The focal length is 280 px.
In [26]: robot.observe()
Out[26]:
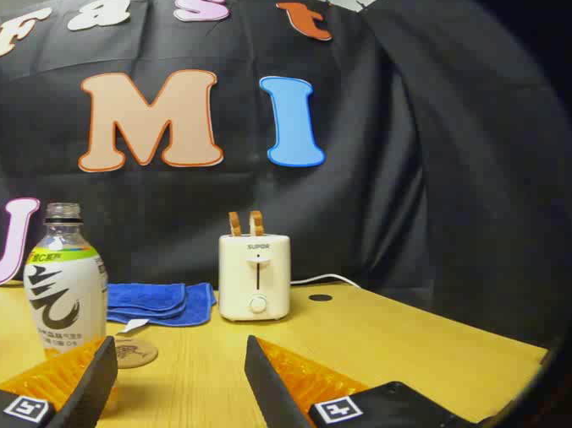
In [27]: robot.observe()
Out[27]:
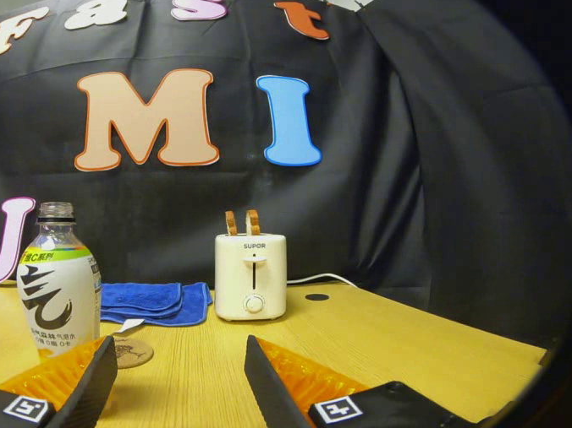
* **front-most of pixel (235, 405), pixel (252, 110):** pixel (235, 405)
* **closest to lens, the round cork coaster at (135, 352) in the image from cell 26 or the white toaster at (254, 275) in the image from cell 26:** round cork coaster
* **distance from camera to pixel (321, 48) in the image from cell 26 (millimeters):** 1037
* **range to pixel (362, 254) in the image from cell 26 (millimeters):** 1126
